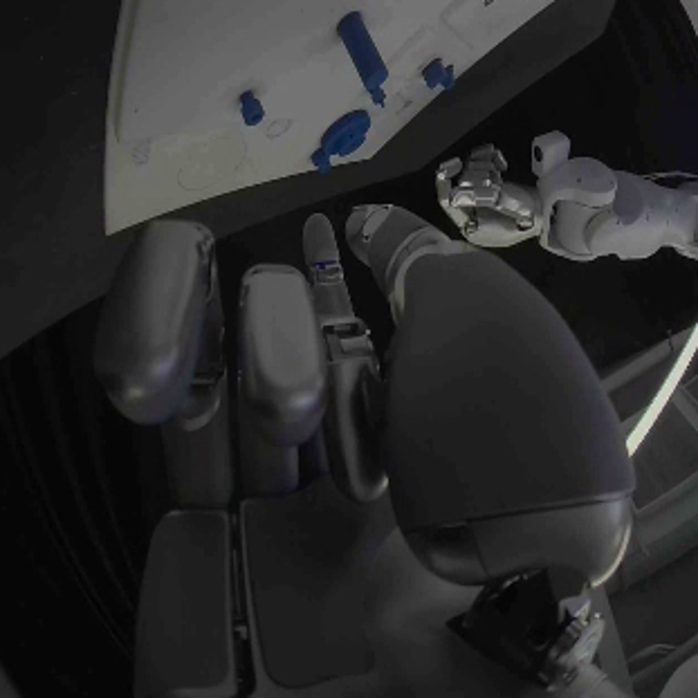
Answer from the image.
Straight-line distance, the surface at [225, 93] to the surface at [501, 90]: 597 millimeters.
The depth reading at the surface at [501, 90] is 483 millimeters.
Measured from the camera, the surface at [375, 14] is 155 millimeters away.
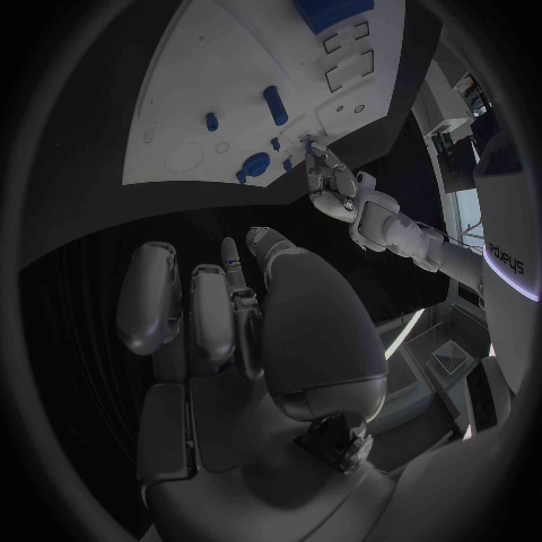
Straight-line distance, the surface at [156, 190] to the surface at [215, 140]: 147 millimeters.
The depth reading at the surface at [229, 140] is 219 millimeters.
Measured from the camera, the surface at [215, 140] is 209 millimeters away.
